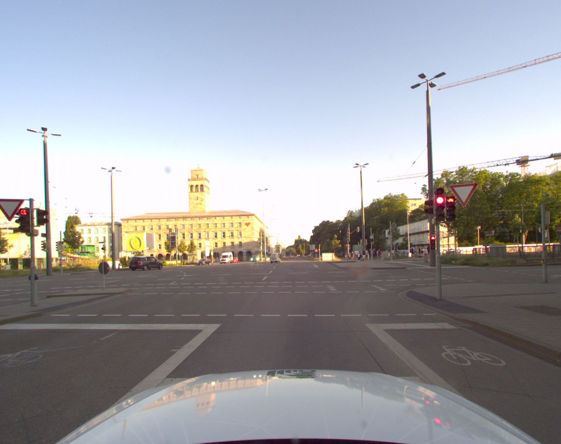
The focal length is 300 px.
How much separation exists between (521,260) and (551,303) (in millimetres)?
18976

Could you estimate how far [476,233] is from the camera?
7443 centimetres

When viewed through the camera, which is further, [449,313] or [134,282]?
[134,282]

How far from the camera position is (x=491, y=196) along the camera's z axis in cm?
7577

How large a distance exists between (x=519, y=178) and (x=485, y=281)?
72331mm

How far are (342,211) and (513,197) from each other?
179ft

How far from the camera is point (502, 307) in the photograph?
7723 millimetres

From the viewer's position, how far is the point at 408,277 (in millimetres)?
16429

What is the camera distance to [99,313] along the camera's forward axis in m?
8.14

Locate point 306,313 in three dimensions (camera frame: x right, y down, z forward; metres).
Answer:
(0.70, 2.41, 7.80)

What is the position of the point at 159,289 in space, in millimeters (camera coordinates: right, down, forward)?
(-5655, 3156, 14034)

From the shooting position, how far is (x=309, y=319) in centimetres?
702

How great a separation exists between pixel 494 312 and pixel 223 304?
24.1ft

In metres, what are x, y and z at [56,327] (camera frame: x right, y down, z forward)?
(-4.89, 2.29, 6.50)

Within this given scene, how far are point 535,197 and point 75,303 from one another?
82.1 m

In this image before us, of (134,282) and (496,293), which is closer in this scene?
(496,293)

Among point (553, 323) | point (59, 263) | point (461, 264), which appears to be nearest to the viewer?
point (553, 323)

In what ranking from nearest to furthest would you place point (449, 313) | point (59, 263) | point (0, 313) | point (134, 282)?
point (449, 313) < point (0, 313) < point (134, 282) < point (59, 263)

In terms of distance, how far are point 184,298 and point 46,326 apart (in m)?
4.49

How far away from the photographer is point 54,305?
382 inches

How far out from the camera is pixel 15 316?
7.25 m

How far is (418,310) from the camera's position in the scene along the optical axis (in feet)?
26.0

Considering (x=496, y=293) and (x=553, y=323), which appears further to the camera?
(x=496, y=293)
